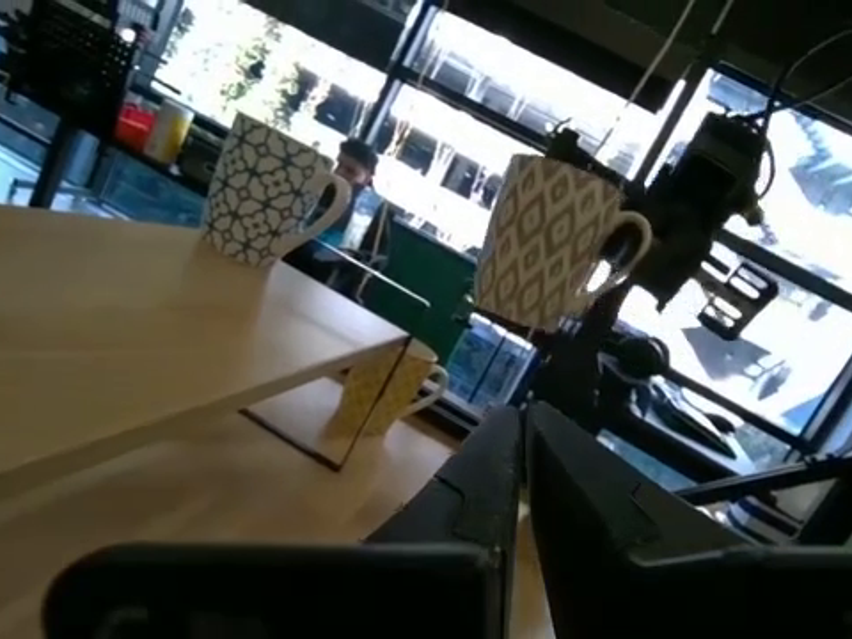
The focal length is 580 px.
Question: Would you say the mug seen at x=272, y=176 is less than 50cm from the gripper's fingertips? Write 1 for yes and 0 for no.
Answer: 1

